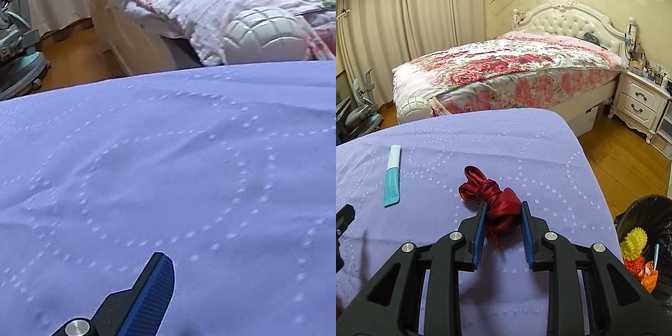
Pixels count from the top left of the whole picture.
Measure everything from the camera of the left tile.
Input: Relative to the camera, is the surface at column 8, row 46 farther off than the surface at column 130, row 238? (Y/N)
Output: Y
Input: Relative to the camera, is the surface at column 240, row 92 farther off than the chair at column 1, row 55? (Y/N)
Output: N
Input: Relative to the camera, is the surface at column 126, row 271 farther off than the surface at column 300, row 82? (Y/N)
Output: N
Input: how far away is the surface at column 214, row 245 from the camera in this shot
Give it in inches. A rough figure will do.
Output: 6
